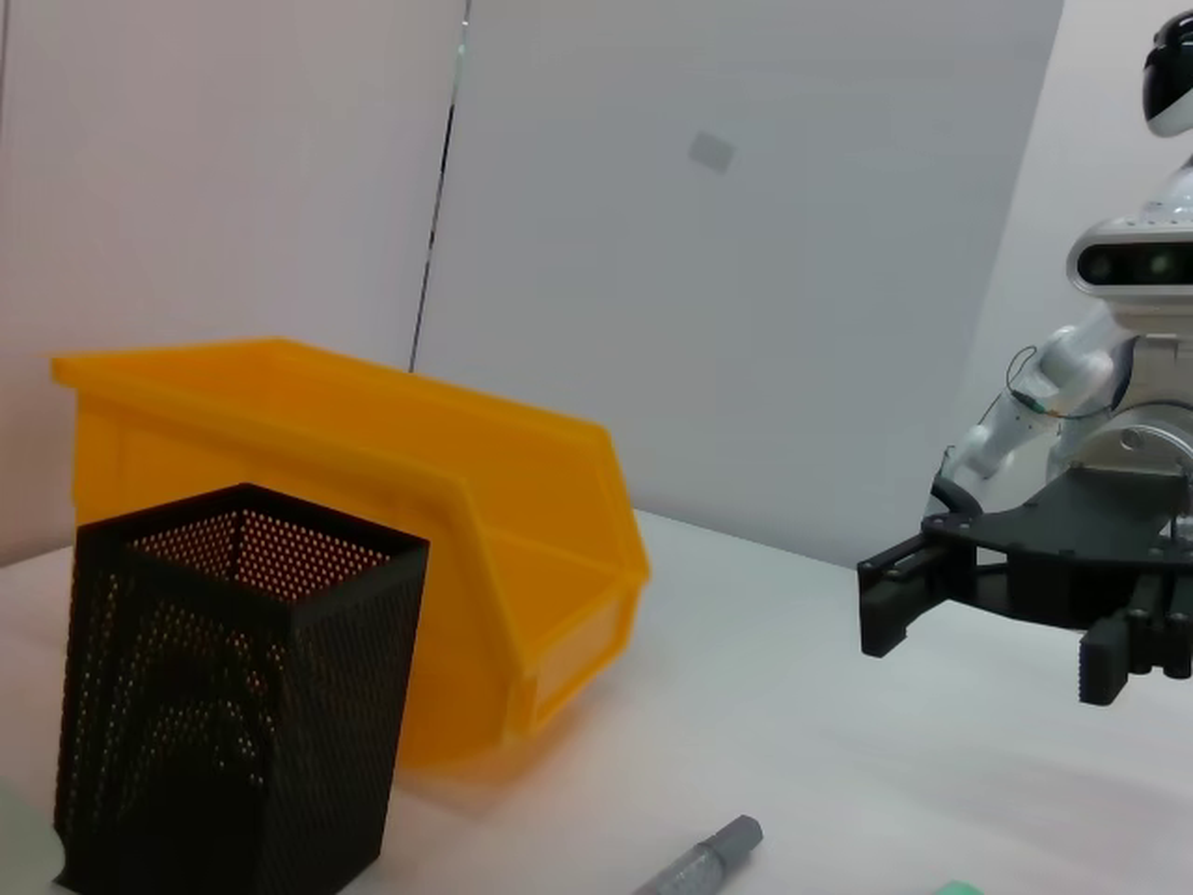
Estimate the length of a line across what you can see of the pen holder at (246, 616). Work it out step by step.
Real span ≈ 9.5 cm
Opposite edges: (65, 681), (401, 708)
Apparent span = √((401 − 65)² + (708 − 681)²) = 337 px
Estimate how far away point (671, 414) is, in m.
0.829
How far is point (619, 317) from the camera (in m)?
0.826
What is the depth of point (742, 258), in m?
0.795
